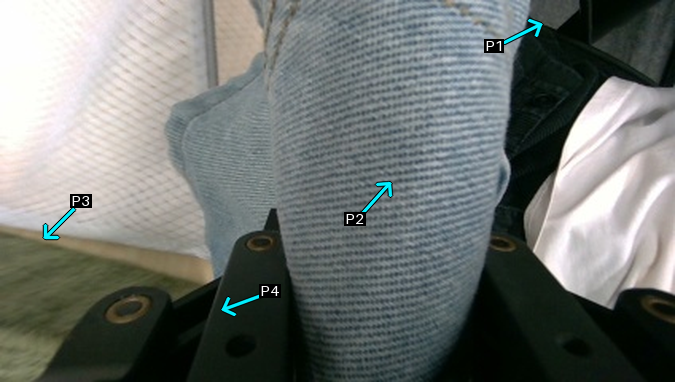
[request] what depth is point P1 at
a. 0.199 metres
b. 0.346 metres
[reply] b
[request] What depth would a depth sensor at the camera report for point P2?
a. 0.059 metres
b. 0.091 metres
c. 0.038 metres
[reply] a
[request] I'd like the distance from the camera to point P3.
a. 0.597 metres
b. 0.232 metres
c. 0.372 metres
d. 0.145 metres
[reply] b
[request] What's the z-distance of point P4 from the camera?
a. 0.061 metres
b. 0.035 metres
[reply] a
